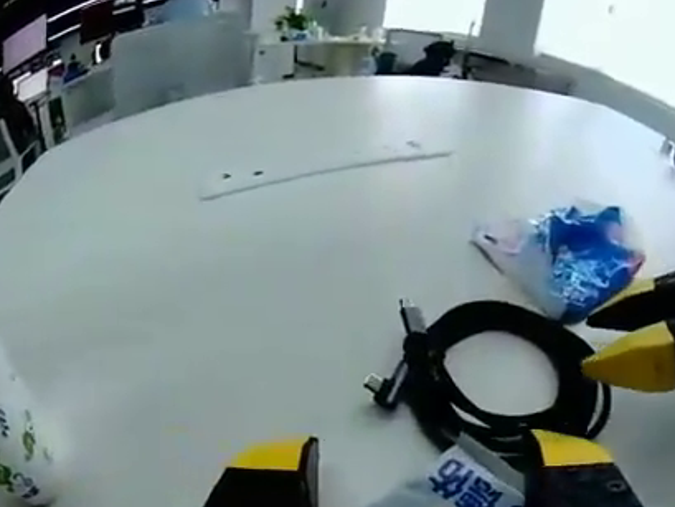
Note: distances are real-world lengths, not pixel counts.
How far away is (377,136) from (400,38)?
2574mm

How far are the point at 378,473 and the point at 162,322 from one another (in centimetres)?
15.5

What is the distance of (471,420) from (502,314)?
0.08 meters

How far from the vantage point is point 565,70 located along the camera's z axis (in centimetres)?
184.8

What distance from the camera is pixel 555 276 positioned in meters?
0.20

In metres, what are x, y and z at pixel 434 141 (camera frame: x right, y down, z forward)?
(0.127, -0.155, 0.447)

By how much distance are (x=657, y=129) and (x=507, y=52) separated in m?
1.38

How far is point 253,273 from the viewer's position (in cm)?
23.3

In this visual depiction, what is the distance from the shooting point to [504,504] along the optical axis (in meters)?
0.10

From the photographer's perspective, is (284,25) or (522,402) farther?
(284,25)

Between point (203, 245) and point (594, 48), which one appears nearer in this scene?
point (203, 245)

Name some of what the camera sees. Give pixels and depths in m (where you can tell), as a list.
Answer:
- white table (179,265): 0.243 m
- black coiled cable (433,380)
- flat white strip (319,169): 0.364 m
- blue crinkled packet (575,251): 0.223 m

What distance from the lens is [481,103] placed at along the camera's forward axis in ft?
2.29

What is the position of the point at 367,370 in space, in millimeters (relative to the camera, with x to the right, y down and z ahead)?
(14, 59, 171)

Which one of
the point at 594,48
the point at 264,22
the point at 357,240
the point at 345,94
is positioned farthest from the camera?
the point at 264,22

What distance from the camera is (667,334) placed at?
0.09m

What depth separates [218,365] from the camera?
174 millimetres

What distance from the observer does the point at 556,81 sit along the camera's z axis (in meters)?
1.81
